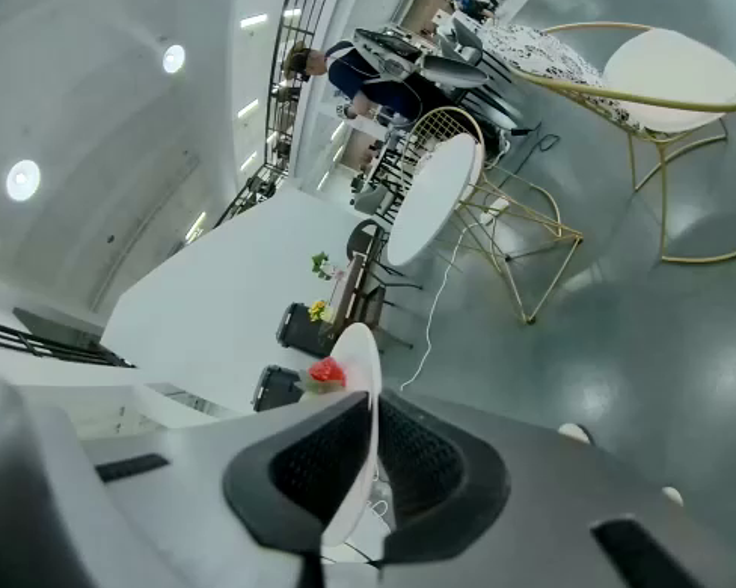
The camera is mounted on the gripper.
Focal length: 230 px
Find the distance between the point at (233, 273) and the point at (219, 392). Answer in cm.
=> Roughly 155.4 cm.
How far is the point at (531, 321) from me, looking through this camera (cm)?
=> Roughly 83.2 cm.
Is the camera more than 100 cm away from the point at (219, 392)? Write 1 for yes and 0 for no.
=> 1
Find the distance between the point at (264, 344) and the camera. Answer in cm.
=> Roughly 272.2 cm.
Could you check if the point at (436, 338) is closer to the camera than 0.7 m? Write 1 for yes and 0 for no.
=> 0
